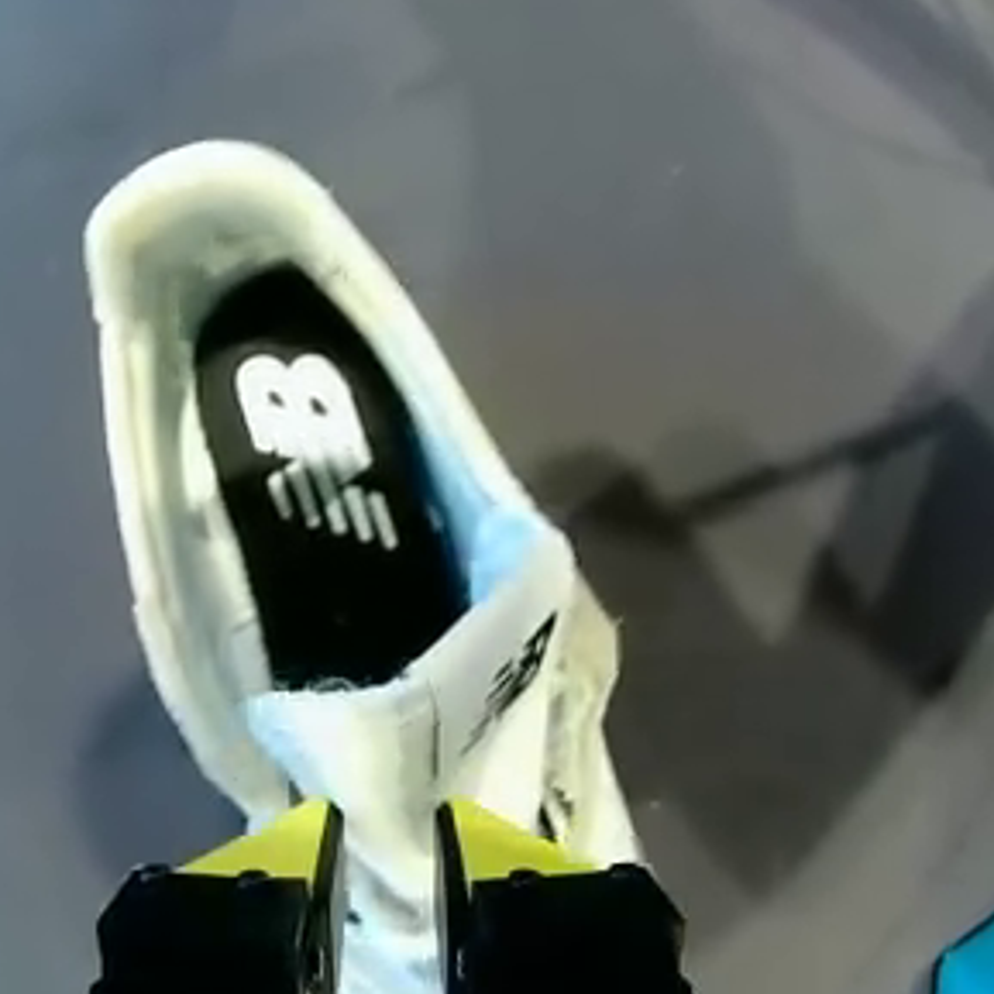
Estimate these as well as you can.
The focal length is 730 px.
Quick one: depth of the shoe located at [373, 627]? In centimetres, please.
19.6 centimetres.
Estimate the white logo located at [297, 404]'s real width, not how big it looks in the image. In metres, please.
0.023 metres.
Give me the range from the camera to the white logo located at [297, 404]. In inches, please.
7.6 inches.
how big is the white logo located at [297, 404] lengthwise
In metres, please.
0.049 metres.
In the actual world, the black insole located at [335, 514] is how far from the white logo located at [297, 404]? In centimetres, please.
3.1 centimetres.
